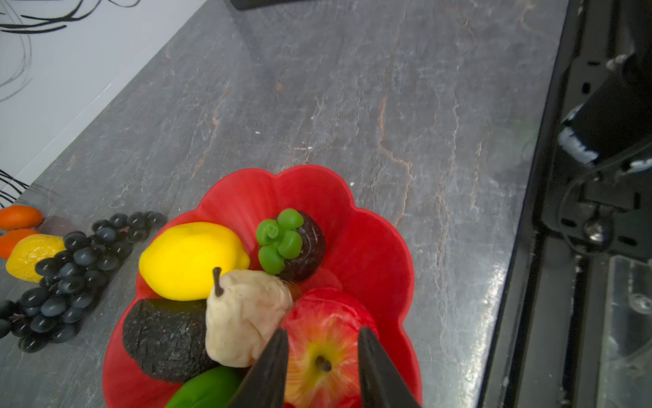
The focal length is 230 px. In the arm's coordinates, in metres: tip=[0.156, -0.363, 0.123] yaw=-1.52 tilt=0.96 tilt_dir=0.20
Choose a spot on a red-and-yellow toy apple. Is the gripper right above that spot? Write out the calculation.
Red-and-yellow toy apple: pixel (327, 310)
Where the gripper would land: (337, 334)
Error right in the picture ≈ -0.005 m
Error up in the picture ≈ 0.011 m
Picture right, in the arm's axes = (cos(yaw), sin(yaw)) = (cos(-1.52), sin(-1.52)) = (0.051, -0.999)
Picture up, in the arm's axes = (-sin(yaw), cos(yaw)) = (0.999, 0.051)
Move = error right * picture right + error up * picture up = -0.005 * (0.051, -0.999) + 0.011 * (0.999, 0.051) = (0.011, 0.006) m
New position = tip + move = (0.156, -0.363) + (0.011, 0.006) = (0.167, -0.357) m
Length of the move = sqrt(0.011^2 + 0.006^2) = 0.013 m
Lined up (within 0.02 m)? 0.013 < 0.02, so yes
